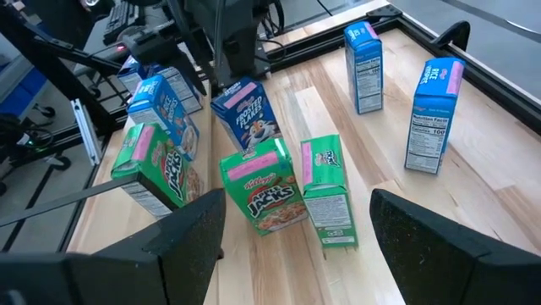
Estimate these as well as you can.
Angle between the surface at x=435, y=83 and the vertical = 88 deg
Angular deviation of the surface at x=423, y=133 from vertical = 1 deg
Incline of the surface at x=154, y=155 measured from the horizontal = 89 deg
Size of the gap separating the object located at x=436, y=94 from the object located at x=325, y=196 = 3 in
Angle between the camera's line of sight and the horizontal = 45 deg
